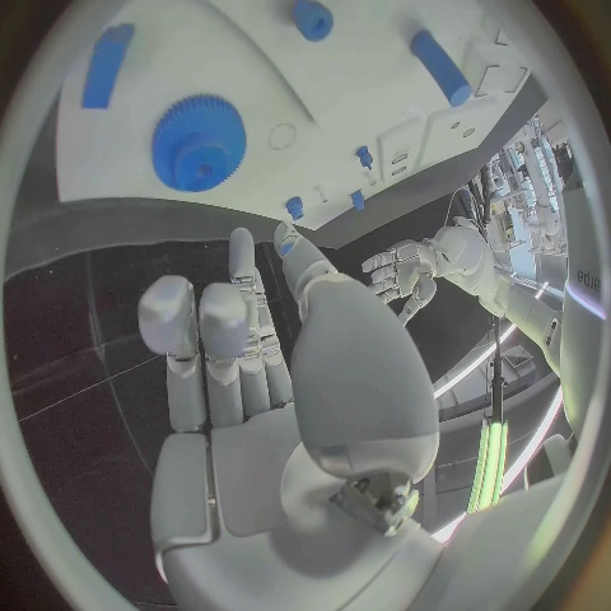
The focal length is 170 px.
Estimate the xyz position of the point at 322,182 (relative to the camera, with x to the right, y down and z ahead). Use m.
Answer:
(0.030, -0.127, 0.202)

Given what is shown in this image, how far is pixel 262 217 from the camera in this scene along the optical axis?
229 millimetres

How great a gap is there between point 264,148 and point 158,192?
90mm

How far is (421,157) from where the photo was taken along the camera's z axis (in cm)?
18.0

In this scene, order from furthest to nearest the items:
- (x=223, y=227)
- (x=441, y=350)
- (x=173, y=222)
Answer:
1. (x=441, y=350)
2. (x=223, y=227)
3. (x=173, y=222)

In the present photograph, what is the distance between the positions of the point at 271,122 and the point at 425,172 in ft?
1.10

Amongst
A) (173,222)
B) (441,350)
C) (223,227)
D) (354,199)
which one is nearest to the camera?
(173,222)

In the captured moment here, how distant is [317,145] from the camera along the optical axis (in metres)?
0.13

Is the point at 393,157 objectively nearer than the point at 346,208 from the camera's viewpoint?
Yes

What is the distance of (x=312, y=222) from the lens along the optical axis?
1.093ft

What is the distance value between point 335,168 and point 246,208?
11.4 centimetres

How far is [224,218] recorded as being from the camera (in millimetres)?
188

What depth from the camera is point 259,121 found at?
0.09 meters

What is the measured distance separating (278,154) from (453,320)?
148.1 centimetres

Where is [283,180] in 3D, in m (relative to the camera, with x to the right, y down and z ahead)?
(-0.018, -0.108, 0.167)

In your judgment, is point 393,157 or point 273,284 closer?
point 393,157

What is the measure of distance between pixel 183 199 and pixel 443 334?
1519mm

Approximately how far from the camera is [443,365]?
1078 millimetres

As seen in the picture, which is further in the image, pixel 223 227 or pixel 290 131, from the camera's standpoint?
pixel 223 227

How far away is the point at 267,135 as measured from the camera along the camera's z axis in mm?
105

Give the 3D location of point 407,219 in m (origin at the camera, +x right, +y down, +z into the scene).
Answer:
(0.486, -0.307, 0.651)

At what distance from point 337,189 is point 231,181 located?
162mm

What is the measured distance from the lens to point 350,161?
0.567ft
